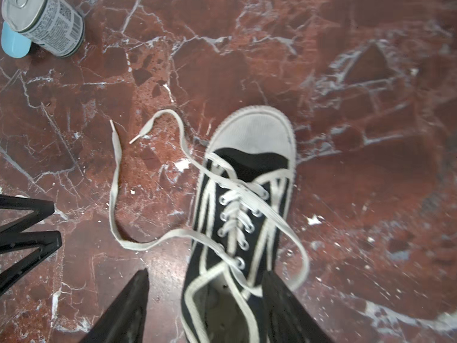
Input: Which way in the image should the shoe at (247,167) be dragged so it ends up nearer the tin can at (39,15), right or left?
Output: Left.
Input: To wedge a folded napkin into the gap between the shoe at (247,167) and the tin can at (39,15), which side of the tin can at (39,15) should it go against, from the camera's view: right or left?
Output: Right.
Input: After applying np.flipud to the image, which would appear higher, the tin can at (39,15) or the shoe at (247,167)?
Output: The shoe.
